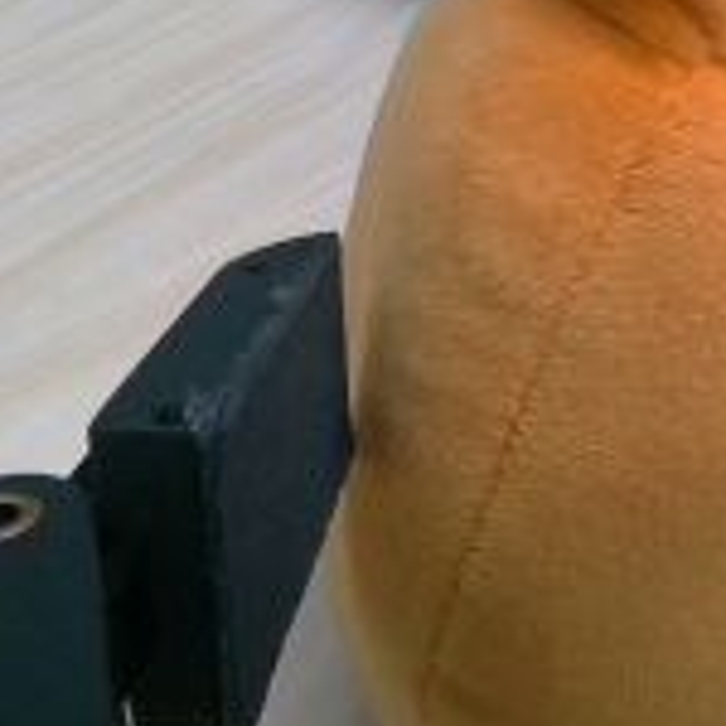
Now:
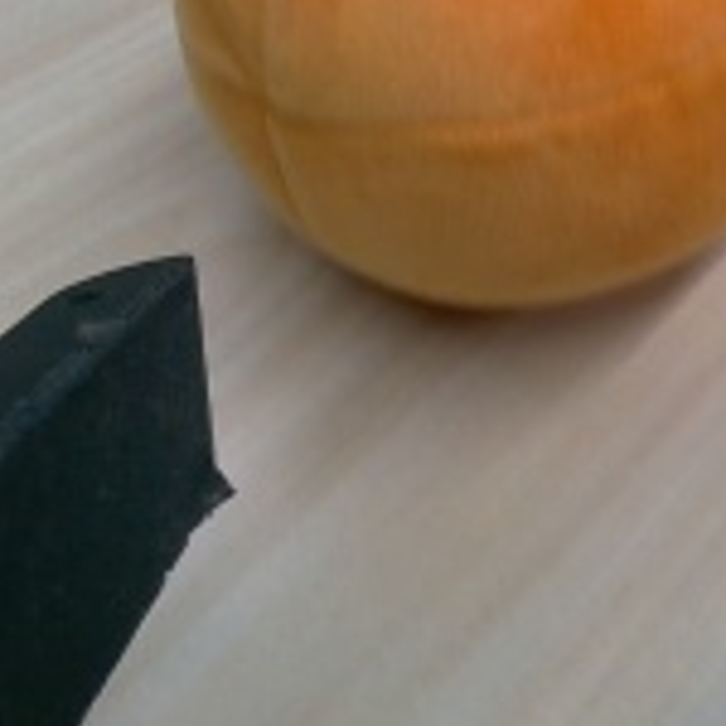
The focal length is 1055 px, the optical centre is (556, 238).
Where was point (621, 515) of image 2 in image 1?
out of view
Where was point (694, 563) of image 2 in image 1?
out of view
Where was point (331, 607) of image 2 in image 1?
out of view
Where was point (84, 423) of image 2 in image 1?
on the gripper
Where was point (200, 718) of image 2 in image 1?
out of view
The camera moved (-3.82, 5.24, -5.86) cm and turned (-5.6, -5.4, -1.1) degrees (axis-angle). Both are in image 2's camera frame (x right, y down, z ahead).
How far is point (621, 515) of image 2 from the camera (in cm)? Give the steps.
In image 1: out of view, so can't triangulate
Depth by eye ~ 18.5 cm
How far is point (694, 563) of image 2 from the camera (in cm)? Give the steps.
In image 1: out of view, so can't triangulate
Depth by eye ~ 18.0 cm
